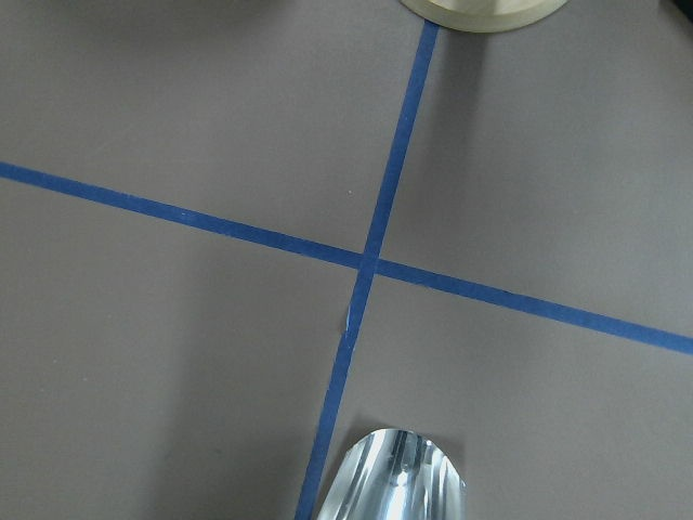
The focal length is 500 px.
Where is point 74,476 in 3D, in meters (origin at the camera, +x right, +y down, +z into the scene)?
(-0.175, 0.139, 0.319)

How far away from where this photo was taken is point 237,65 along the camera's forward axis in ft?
1.056

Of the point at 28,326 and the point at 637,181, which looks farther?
the point at 28,326

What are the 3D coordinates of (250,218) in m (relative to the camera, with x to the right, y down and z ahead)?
(-0.062, -0.025, 0.318)

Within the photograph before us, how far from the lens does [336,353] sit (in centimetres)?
31.2

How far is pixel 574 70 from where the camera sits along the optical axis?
0.309 meters

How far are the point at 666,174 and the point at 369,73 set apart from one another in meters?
0.192

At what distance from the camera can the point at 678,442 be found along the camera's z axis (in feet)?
0.977

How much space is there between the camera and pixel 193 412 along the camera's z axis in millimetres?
316

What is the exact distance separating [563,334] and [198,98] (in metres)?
0.272

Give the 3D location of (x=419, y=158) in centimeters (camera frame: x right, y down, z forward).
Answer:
(4.5, -6.2, 31.3)

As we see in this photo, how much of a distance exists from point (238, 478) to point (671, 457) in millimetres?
263

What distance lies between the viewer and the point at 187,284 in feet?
1.047

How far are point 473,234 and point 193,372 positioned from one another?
0.643ft

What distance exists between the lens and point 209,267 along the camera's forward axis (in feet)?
1.045

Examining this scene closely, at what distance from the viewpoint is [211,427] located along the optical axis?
12.40 inches

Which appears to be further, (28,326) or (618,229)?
(28,326)

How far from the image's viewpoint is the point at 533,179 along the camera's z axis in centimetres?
30.8

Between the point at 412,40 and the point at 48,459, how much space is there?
0.354 metres

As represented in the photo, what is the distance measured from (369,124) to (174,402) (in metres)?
0.215

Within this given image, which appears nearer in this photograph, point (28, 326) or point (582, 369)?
point (582, 369)
